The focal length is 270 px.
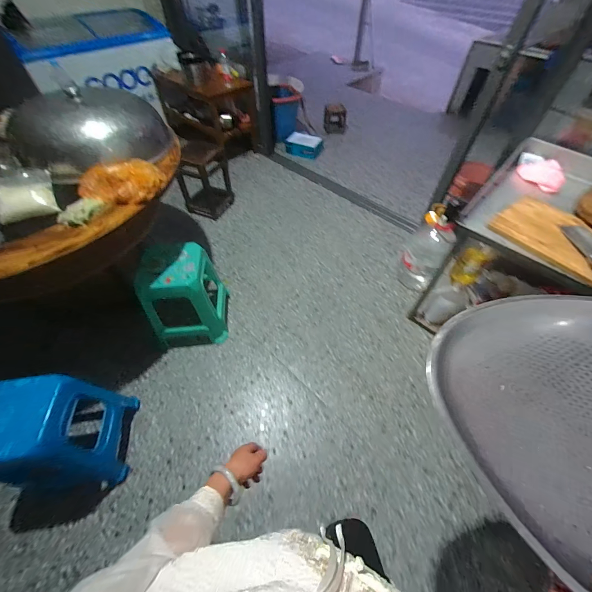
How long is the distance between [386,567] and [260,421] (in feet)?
2.26

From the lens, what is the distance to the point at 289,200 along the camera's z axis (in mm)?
2148

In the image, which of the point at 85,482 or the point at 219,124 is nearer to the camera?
the point at 85,482

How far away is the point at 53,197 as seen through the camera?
2.835ft

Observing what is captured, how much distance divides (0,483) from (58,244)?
1125 millimetres

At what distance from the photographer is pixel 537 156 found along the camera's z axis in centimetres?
123.1

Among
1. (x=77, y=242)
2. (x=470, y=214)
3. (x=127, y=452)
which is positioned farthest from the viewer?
(x=127, y=452)

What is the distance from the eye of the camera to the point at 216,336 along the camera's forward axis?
4.753 ft

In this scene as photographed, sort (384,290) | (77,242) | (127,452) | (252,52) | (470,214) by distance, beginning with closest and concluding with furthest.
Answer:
(77,242) → (470,214) → (127,452) → (384,290) → (252,52)

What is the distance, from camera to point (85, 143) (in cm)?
93.9

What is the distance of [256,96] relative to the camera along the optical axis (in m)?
2.19

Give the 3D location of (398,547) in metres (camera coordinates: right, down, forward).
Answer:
(0.383, 0.940, 1.027)

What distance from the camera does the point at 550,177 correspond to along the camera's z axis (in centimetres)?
116.0

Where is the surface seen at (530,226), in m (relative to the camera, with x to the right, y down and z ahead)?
(0.852, -0.253, 0.995)

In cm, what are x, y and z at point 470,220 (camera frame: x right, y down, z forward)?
(67.8, -29.2, 106.4)

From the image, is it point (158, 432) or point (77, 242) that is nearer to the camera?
point (77, 242)

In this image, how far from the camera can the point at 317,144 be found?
2.56 meters

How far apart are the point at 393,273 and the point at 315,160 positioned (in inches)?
55.74

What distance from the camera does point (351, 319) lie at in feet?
5.14

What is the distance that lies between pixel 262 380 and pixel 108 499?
0.76 meters

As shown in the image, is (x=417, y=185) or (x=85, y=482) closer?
(x=85, y=482)

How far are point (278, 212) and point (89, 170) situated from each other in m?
1.30

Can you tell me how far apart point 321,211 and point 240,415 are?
1500mm
